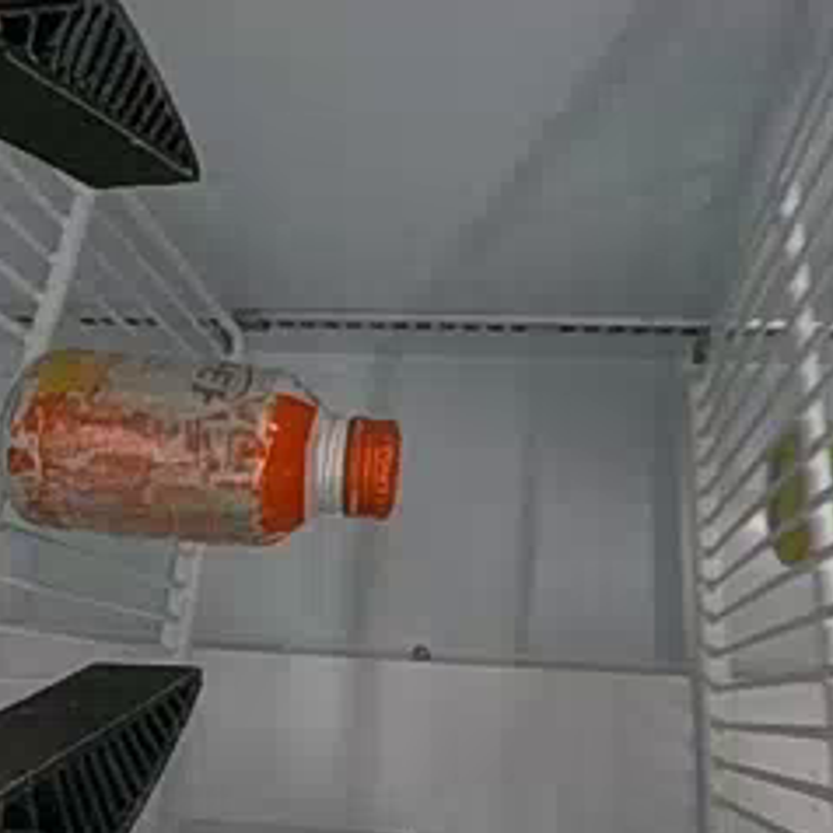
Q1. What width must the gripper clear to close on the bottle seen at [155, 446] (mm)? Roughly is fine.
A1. 60 mm.

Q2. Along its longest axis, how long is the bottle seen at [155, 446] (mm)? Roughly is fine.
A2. 129 mm.

